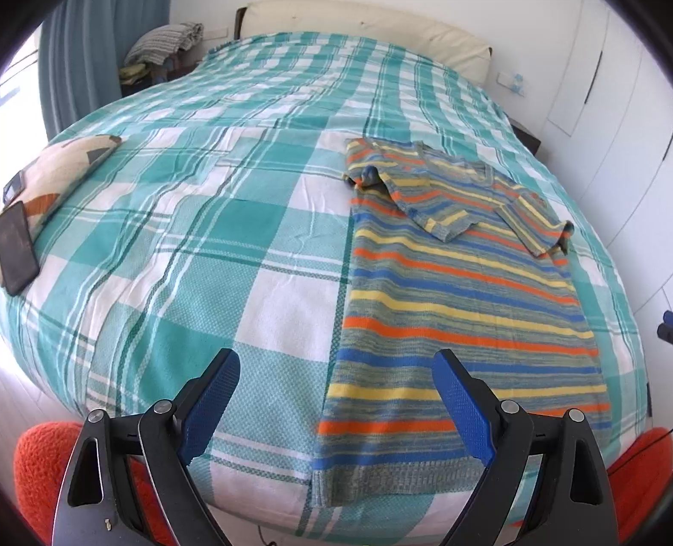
distance camera point [417, 264]
[m]
0.264

Which one is closer to the lens, point [495, 304] or point [454, 94], in this image?
point [495, 304]

is point [225, 373] behind point [235, 269] depth-wise
Return a boolean.
false

How far is point [373, 309] from me, looking through this camera? [m]
0.212

